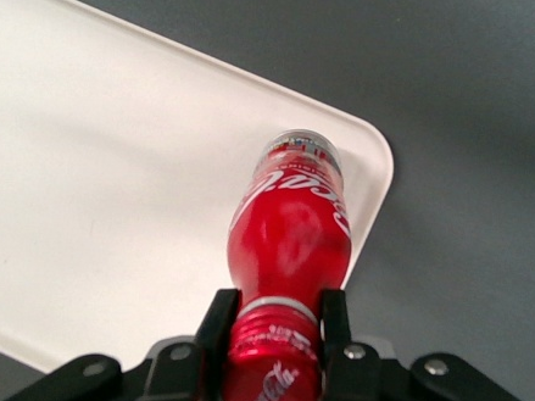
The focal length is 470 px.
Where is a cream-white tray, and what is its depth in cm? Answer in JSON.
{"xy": [66, 155], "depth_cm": 34.4}
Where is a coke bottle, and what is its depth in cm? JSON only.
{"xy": [289, 234], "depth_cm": 14.5}
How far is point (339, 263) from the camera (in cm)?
15.2
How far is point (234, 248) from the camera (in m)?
0.155
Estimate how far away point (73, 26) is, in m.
0.337
